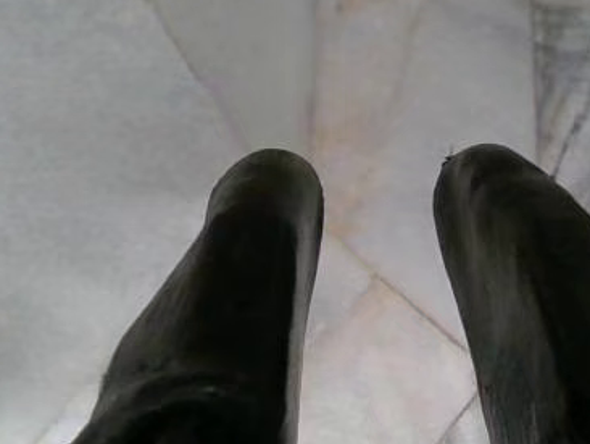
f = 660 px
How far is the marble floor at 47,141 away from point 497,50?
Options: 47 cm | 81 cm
47 cm
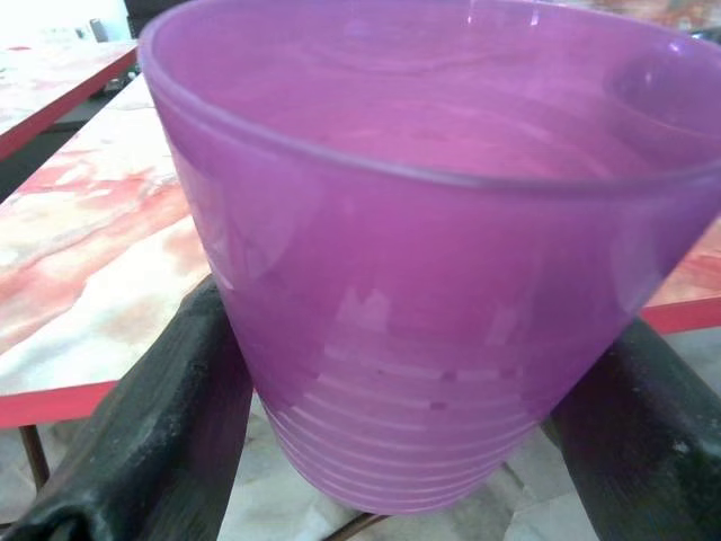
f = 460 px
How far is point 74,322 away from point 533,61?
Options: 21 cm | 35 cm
21 cm
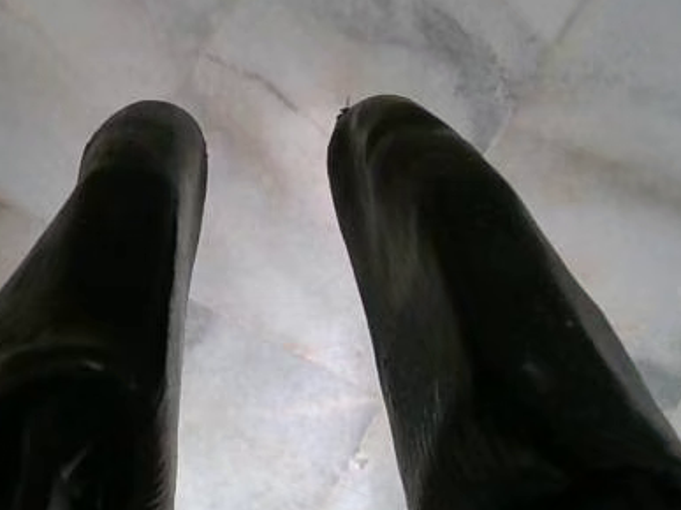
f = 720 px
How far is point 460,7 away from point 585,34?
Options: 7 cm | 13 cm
13 cm
